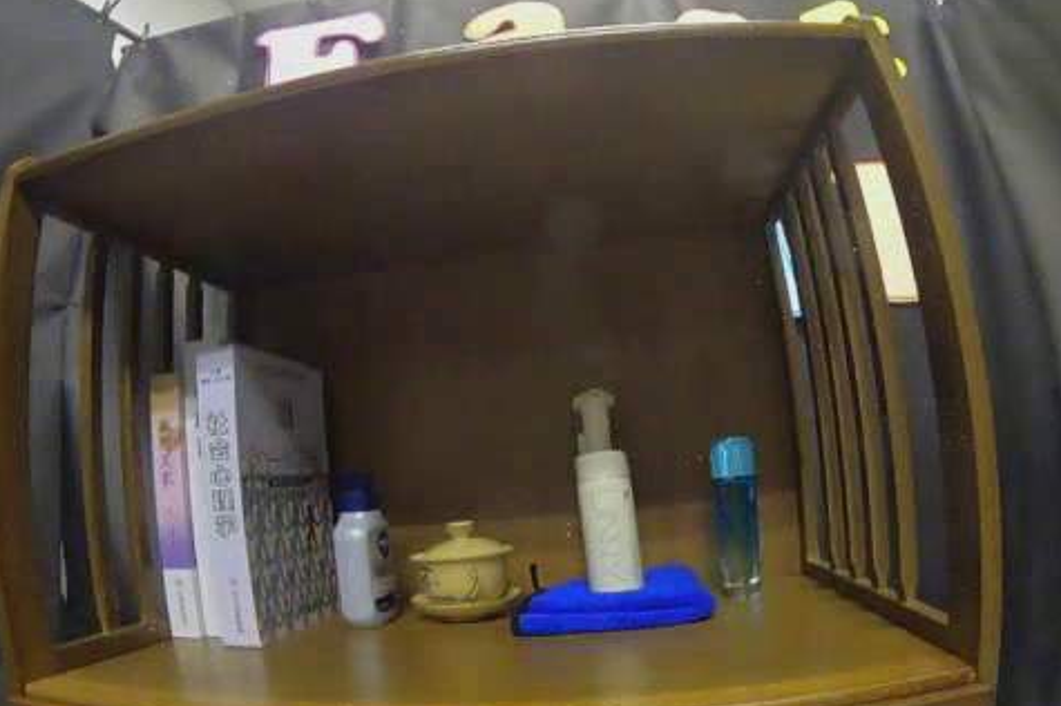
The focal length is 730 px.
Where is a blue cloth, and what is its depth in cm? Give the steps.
Pixel: (570, 608)
Endpoints: (517, 616), (703, 589)
Apparent size = sqrt((703 - 517)^2 + (616 - 589)^2) = 188 px
Real size: about 13.1 cm
Distance from the camera = focal length * real size / apparent size = 730 * 13.1 / 188 = 50.9 cm
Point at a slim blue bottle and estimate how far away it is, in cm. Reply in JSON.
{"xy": [738, 530], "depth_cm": 55.2}
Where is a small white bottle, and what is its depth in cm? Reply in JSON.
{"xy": [362, 526], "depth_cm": 55.2}
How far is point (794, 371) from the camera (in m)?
0.604
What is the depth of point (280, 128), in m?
0.379
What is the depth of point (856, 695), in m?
0.299
